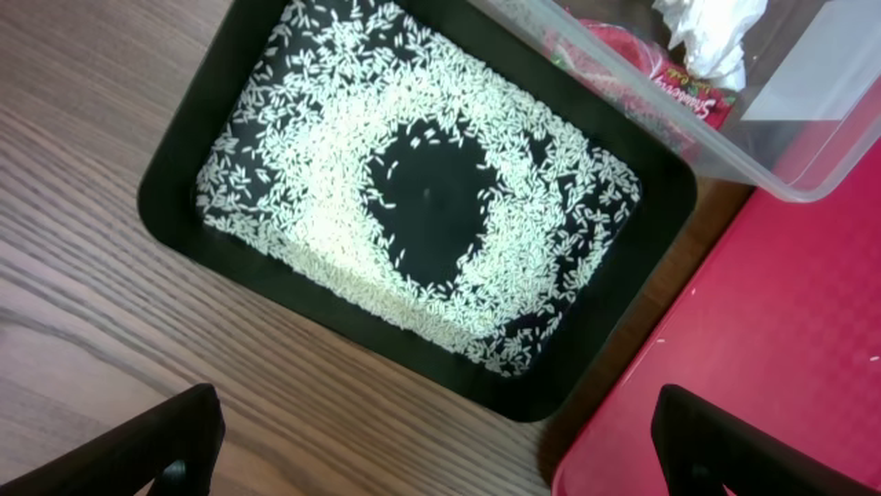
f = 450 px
Compute the distance between the fingertips and the white tissue.
10.5 inches

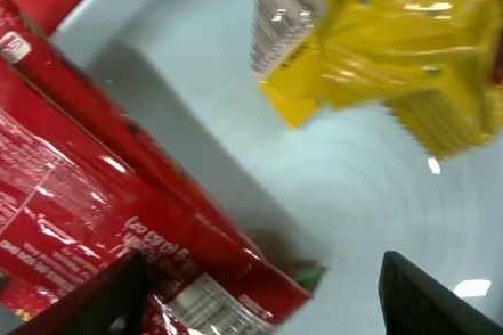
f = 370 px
Compute the distance between the fingertips and the red wrapper located at [69, 194].
2.0 inches

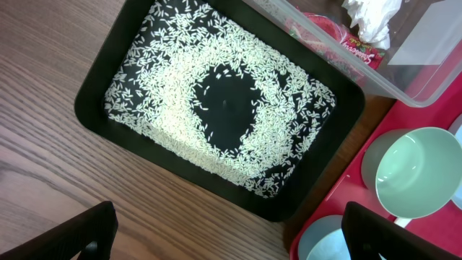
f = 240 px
Compute the distance between the fingertips and the white tissue.
10.5 inches

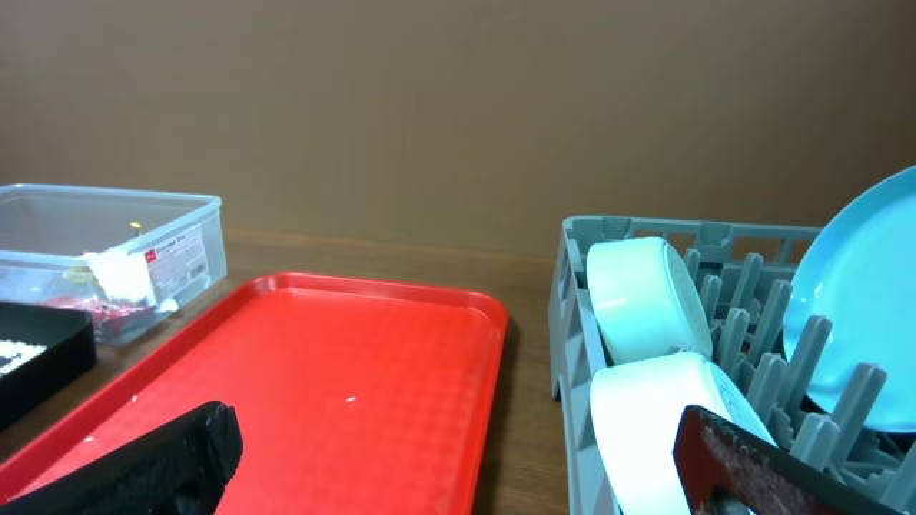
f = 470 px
Compute the distance between the fingertips and the blue plate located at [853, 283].
16.3 inches

